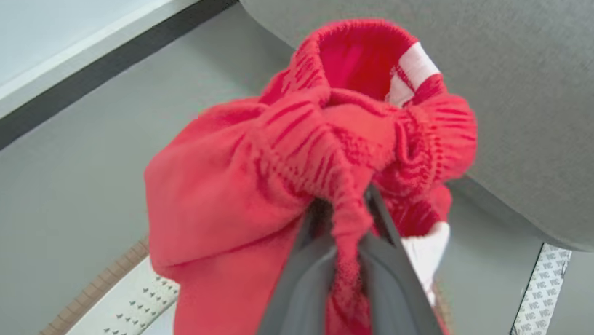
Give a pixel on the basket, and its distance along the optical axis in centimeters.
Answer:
[105, 323], 28.5 centimeters

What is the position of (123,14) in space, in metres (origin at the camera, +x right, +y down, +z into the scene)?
(-0.226, -0.200, 0.484)

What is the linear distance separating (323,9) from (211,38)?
292 mm

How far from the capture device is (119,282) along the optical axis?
278mm

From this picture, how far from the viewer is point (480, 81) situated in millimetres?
289

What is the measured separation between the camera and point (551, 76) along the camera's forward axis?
0.251 meters

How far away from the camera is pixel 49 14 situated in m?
0.413

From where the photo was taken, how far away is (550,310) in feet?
1.386

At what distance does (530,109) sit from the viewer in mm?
275

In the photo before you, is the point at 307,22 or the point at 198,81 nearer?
the point at 307,22

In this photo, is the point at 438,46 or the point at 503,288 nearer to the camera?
the point at 438,46

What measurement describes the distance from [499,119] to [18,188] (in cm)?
54.9

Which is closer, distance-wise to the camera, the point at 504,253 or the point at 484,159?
the point at 484,159

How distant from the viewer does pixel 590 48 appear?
0.228m

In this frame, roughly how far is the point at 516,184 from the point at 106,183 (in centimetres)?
47.9

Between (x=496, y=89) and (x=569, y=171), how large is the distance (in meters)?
0.100

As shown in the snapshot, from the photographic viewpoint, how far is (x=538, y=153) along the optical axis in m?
0.294

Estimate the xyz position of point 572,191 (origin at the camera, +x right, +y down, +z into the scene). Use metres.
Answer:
(0.253, 0.023, 0.295)
